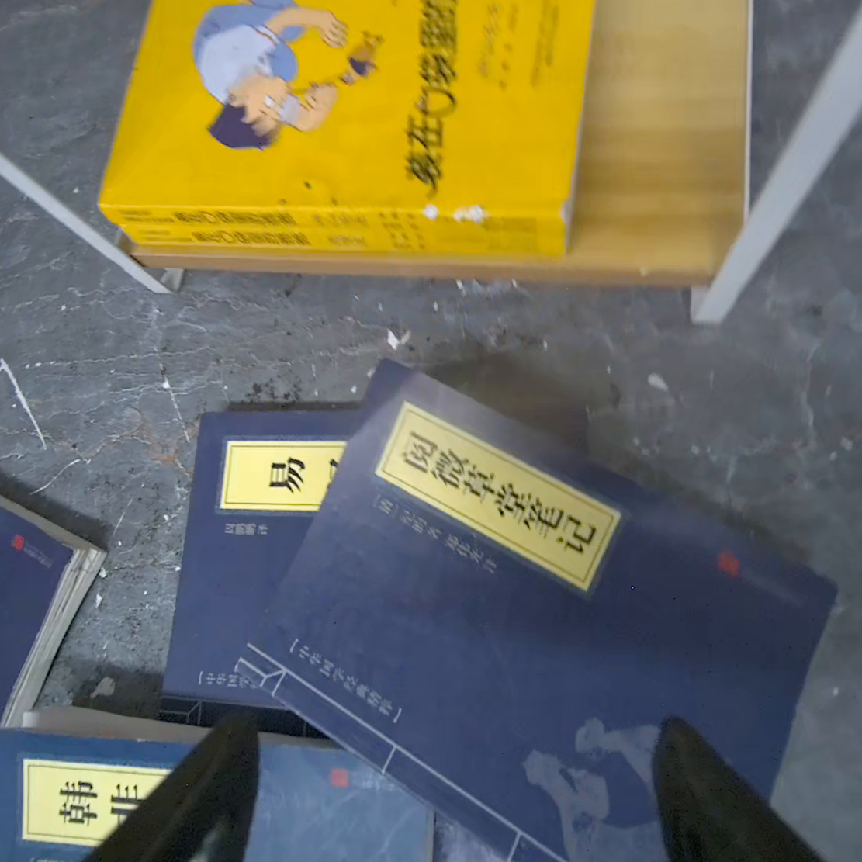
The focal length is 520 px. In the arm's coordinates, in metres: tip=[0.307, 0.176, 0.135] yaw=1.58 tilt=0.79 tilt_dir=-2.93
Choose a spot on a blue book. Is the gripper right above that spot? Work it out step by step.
Blue book: at (514, 607)
Spot straight below the gripper: (502, 677)
Error right in the picture ≈ 0.005 m
Error up in the picture ≈ 0.023 m
Picture right, in the arm's axes = (cos(yaw), sin(yaw)) = (cos(1.58), sin(1.58)) = (-0.009, 1.000)
Picture up, in the arm's axes = (-sin(yaw), cos(yaw)) = (-1.000, -0.009)
Move = error right * picture right + error up * picture up = 0.005 * (-0.009, 1.000) + 0.023 * (-1.000, -0.009) = (-0.023, 0.005) m
New position = tip + move = (0.307, 0.176) + (-0.023, 0.005) = (0.284, 0.181) m
Distance to move = sqrt((-0.023)^2 + 0.005^2) = 0.024 m
Lined up (within 0.02 m)? 0.024 >= 0.02, so no
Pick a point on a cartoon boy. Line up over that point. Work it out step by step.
Cartoon boy: at (246, 35)
Spot straight below the gripper: (502, 677)
Error right in the picture ≈ -0.106 m
Error up in the picture ≈ 0.260 m
Picture right, in the arm's axes = (cos(yaw), sin(yaw)) = (cos(1.58), sin(1.58)) = (-0.009, 1.000)
Picture up, in the arm's axes = (-sin(yaw), cos(yaw)) = (-1.000, -0.009)
Move = error right * picture right + error up * picture up = -0.106 * (-0.009, 1.000) + 0.260 * (-1.000, -0.009) = (-0.259, -0.108) m
New position = tip + move = (0.307, 0.176) + (-0.259, -0.108) = (0.048, 0.068) m
Distance to move = sqrt((-0.259)^2 + (-0.108)^2) = 0.281 m
Lined up to begin with (within 0.02 m)? 0.281 >= 0.02, so no
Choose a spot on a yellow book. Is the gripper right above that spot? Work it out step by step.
Yellow book: at (349, 112)
Spot straight below the gripper: (502, 677)
Error right in the picture ≈ -0.054 m
Error up in the picture ≈ 0.210 m
Picture right, in the arm's axes = (cos(yaw), sin(yaw)) = (cos(1.58), sin(1.58)) = (-0.009, 1.000)
Picture up, in the arm's axes = (-sin(yaw), cos(yaw)) = (-1.000, -0.009)
Move = error right * picture right + error up * picture up = -0.054 * (-0.009, 1.000) + 0.210 * (-1.000, -0.009) = (-0.210, -0.056) m
New position = tip + move = (0.307, 0.176) + (-0.210, -0.056) = (0.097, 0.120) m
Distance to move = sqrt((-0.210)^2 + (-0.056)^2) = 0.217 m
Lined up (within 0.02 m)? 0.217 >= 0.02, so no
